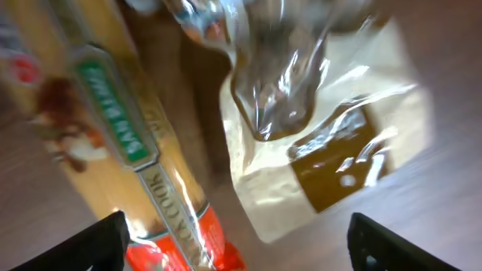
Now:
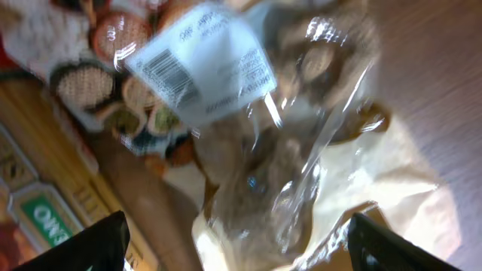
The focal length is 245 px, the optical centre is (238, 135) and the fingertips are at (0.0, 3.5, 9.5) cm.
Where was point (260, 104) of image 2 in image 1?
out of view
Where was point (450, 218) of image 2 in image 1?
[425, 118]
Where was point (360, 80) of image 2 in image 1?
out of view
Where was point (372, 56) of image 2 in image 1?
out of view
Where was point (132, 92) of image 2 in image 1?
out of view
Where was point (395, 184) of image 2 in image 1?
[384, 78]
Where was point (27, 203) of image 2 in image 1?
[81, 64]
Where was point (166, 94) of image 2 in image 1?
out of view
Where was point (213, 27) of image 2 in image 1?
out of view
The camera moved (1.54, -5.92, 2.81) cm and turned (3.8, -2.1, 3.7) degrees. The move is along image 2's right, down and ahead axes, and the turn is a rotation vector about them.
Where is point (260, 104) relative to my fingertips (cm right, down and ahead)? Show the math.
Same point in image 1: out of view, so can't triangulate
Estimated depth ≈ 10.3 cm
Right of the camera = (x - centre x) · depth / focal length = (260 - 238) · 10.3 / 245 = 0.9 cm
Down from the camera = (y - centre y) · depth / focal length = (104 - 135) · 10.3 / 245 = -1.3 cm
Offset = (right, down, depth) - fingertips = (0.9, -1.3, 10.3) - (0.0, 3.5, 9.5) = (0.9, -4.8, 0.8) cm
Would the fingertips close on that exact spot? no
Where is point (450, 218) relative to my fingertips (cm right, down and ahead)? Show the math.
Same point in image 1: (425, 118)
Lens distortion: small
With the camera's turn undone = (425, 118) rotated by (-3.8, 2.1, -3.7) degrees = (438, 121)
Disparity in y = 121 - 218 = -97 px
Pixels from centre = 121 - 135 = -14 px
Depth = (focal length · move down - pixels from centre · move ahead) / disparity = (245 · (-5.92) - (-14) · 2.81) / (-97) = (-1450.4 - (-39.34)) / (-97) = -1411.06 / (-97) = 14.5 cm
Right of the camera ≈ 12.7 cm
Down from the camera ≈ 5.0 cm
Offset = (right, down, depth) - fingertips = (12.7, 5.0, 14.5) - (0.0, 3.5, 9.5) = (12.7, 1.5, 5.0) cm
Would the fingertips close on that exact spot? no
